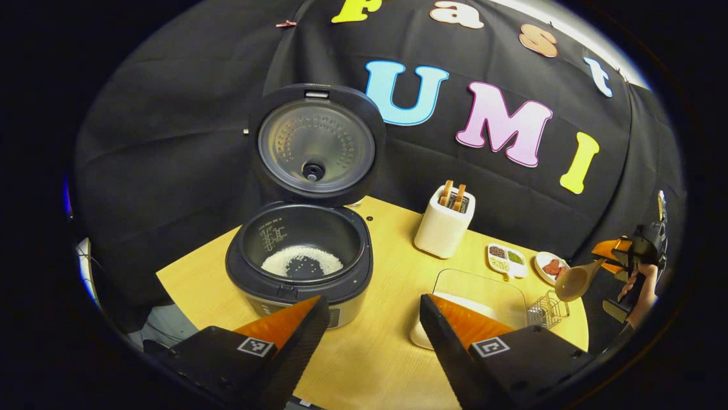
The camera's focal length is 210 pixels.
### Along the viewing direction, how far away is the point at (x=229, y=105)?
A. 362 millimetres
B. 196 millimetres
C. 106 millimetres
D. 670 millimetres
D

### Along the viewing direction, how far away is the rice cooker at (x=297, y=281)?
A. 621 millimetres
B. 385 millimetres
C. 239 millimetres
C

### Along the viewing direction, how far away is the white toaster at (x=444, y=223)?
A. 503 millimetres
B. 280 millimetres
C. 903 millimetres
A

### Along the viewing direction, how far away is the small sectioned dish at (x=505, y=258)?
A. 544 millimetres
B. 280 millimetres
A

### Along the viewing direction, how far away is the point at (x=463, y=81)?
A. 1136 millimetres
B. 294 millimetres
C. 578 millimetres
C

